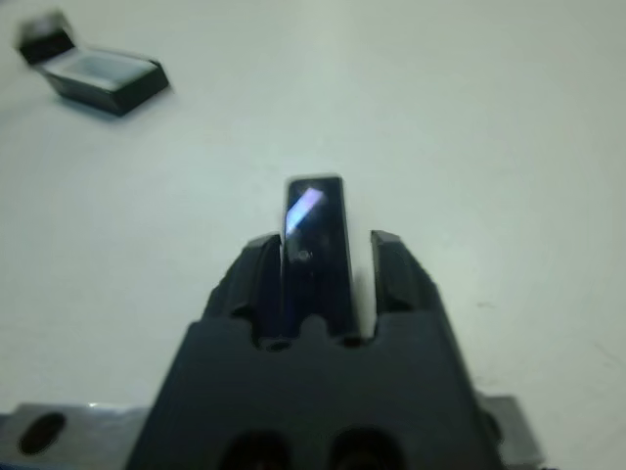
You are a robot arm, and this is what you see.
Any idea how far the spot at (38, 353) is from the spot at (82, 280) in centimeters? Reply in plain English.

~3.6 centimetres

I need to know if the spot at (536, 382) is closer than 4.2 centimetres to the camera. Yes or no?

no

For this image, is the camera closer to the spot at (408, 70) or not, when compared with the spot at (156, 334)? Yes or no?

no

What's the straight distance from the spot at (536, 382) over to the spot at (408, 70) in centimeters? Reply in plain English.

Somewhere around 22.5 centimetres.

